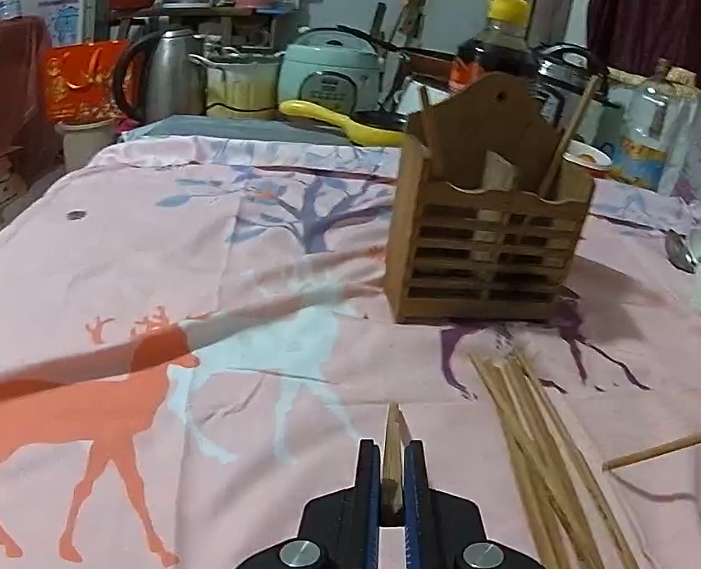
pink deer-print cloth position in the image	(103, 346)
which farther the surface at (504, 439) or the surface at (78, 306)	the surface at (78, 306)
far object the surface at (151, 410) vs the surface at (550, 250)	the surface at (550, 250)
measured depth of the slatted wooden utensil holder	0.37 m
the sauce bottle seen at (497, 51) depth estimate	0.38 m
